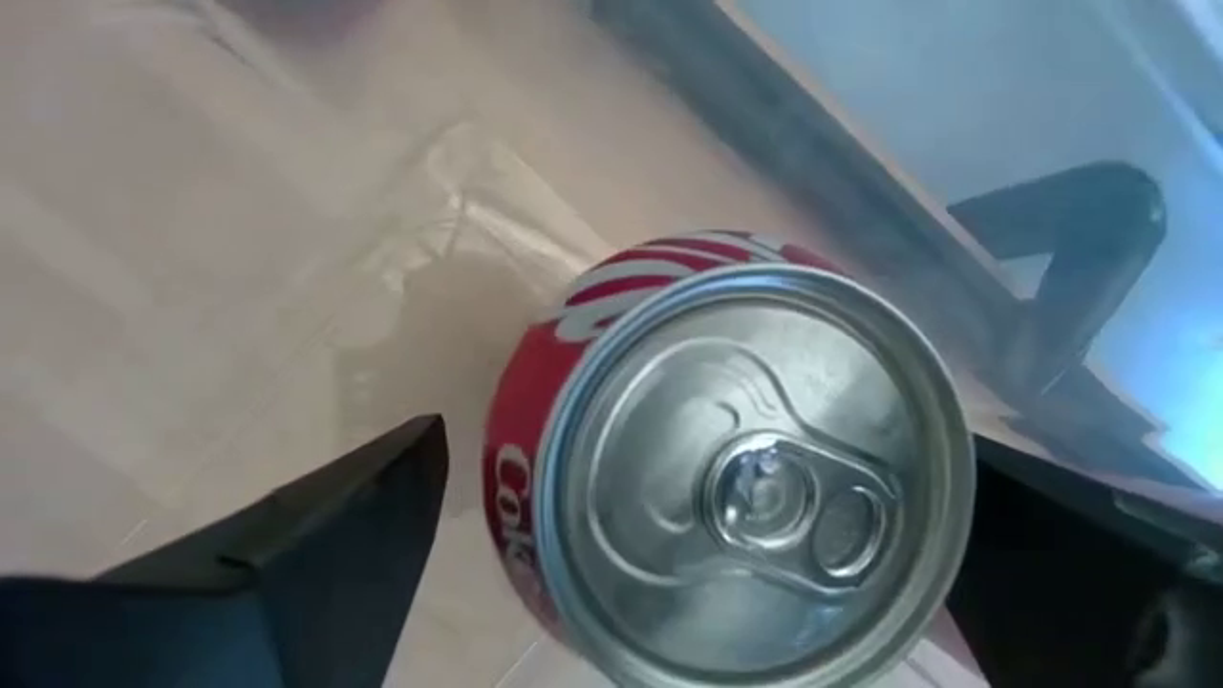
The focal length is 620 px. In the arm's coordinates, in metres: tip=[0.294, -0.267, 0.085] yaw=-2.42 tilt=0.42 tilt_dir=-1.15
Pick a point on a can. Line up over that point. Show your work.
Can: at (732, 474)
Spot straight below the gripper: (667, 449)
Offset right in the image ~ -0.002 m
Offset up in the image ~ 0.002 m
Image right, in the arm's axes = (cos(yaw), sin(yaw)) = (cos(-2.42), sin(-2.42)) = (-0.751, -0.661)
Image up, in the arm's axes = (-sin(yaw), cos(yaw)) = (0.661, -0.751)
Move = offset right * image right + offset up * image up = -0.002 * (-0.751, -0.661) + 0.002 * (0.661, -0.751) = (0.003, 0.000) m
Goal = tip + move = (0.294, -0.267) + (0.003, 0.000) = (0.297, -0.267) m
Distance to move = sqrt(0.003**2 + 0.000**2) = 0.003 m
Lined up already (within 0.02 m)? 0.003 < 0.02, so yes
